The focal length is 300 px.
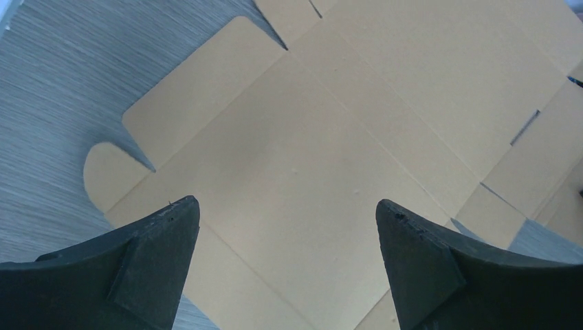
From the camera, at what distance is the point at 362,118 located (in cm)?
36.0

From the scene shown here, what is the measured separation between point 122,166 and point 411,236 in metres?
0.26

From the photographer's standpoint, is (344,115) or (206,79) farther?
(344,115)

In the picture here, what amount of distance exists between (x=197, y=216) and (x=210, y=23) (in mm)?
220

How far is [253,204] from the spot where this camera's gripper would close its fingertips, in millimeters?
179

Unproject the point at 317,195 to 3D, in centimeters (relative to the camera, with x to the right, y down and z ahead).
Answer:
(3.1, 3.3, 34.8)

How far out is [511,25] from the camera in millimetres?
420

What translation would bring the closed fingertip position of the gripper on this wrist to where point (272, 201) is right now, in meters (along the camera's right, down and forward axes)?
(-0.018, 0.021, 0.181)

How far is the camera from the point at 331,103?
1.127 ft

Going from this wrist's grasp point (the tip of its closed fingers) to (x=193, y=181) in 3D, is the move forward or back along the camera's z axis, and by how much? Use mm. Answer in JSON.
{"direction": "forward", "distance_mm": 149}

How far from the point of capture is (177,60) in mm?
281

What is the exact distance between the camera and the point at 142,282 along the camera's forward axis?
9.1 cm

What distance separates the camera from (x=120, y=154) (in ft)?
0.89

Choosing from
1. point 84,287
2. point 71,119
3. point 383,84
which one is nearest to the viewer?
point 84,287

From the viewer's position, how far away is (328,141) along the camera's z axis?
0.35 metres

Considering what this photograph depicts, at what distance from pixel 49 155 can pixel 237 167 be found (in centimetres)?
16.3

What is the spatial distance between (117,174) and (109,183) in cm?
1.1

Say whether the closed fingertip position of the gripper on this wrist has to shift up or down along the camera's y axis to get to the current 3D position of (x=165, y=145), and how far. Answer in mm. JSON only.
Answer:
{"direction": "up", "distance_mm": 39}

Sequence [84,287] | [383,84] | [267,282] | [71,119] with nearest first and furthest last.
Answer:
[84,287], [71,119], [267,282], [383,84]

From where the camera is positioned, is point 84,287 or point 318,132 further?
point 318,132

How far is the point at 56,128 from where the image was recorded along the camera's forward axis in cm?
25.4

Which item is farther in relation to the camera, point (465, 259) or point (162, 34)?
point (162, 34)

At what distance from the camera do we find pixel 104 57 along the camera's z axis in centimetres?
26.1

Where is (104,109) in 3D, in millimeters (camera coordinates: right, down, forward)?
(-168, -52, 265)

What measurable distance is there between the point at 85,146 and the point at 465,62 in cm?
46.1

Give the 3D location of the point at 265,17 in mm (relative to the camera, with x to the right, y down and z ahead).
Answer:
(-27, -155, 307)

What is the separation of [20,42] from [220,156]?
7.30 inches
